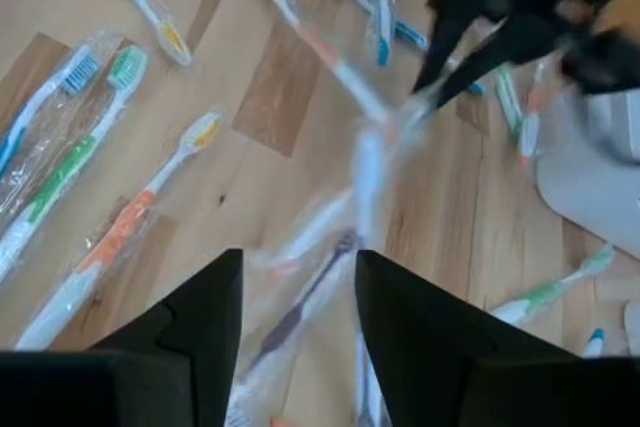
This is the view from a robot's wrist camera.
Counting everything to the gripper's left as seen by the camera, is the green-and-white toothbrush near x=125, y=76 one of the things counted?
Yes
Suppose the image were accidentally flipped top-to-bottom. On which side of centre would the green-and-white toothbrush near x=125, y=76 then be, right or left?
Left
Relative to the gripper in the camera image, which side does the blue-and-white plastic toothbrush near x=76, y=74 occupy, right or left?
Left
